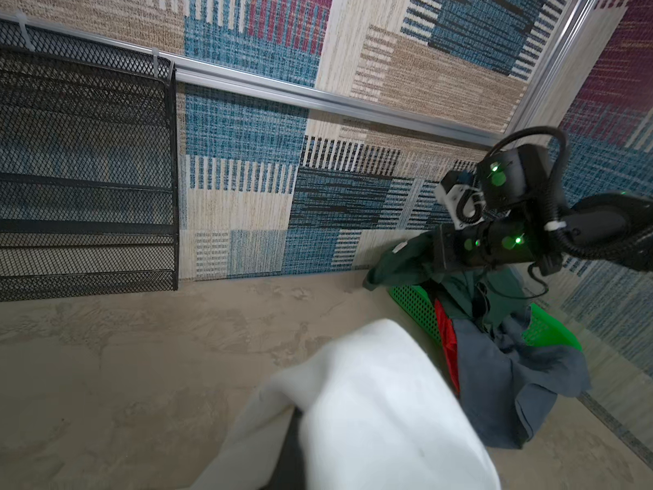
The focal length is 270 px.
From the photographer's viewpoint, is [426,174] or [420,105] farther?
[426,174]

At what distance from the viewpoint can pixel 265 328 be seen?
529mm

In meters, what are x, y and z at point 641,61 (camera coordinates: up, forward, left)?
(0.325, 0.530, -0.597)

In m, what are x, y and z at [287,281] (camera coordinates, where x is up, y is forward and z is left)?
(-0.079, 0.652, 0.095)

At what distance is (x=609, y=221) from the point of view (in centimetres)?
25.7

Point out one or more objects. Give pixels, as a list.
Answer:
- white t-shirt [365,403]

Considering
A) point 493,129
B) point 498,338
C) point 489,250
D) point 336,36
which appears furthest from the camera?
point 493,129

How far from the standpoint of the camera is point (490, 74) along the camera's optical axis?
61.7cm

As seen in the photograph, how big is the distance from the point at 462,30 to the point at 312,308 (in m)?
0.606

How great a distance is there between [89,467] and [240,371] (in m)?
0.194

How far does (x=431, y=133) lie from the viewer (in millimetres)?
600

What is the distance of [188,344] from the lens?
462 mm

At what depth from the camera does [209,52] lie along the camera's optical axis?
1.330ft

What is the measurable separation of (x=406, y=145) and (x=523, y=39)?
0.317 m

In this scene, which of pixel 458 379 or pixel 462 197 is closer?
pixel 462 197

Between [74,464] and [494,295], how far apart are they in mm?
681

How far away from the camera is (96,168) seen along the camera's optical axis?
0.428m

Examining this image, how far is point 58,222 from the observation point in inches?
17.27
